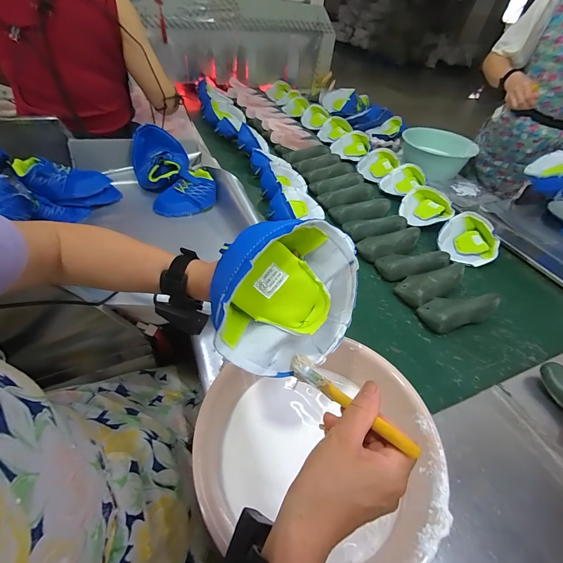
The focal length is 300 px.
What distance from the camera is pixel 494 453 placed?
1.637 ft

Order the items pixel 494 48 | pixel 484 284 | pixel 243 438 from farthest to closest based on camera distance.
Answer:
pixel 494 48
pixel 484 284
pixel 243 438

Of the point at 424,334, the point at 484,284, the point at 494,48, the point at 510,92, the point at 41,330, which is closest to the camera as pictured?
the point at 41,330

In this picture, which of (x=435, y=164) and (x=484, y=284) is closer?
(x=484, y=284)

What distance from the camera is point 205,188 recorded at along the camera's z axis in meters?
0.903

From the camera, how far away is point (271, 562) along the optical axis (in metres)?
0.201

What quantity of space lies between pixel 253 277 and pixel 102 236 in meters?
0.208

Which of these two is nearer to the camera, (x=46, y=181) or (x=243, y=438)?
(x=243, y=438)

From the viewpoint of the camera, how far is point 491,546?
1.353 ft

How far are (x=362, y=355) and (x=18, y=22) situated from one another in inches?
45.01

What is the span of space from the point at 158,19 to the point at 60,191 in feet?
4.582

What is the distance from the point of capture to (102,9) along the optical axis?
77.0 cm

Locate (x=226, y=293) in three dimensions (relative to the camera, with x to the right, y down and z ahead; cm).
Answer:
(-5.3, 1.2, 28.6)

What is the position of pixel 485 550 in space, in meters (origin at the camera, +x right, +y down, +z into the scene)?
(0.283, 0.372, 0.409)

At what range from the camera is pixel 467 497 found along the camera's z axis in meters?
0.453

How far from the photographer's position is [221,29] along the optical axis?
170.4cm

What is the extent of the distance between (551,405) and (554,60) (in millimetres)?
1165

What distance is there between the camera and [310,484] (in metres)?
0.217

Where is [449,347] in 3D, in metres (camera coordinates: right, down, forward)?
(0.395, 0.155, 0.695)

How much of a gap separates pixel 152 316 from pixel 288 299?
1.084 feet

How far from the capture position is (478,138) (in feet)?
4.355

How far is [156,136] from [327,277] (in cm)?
87.7

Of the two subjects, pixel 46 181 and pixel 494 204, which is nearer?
pixel 46 181
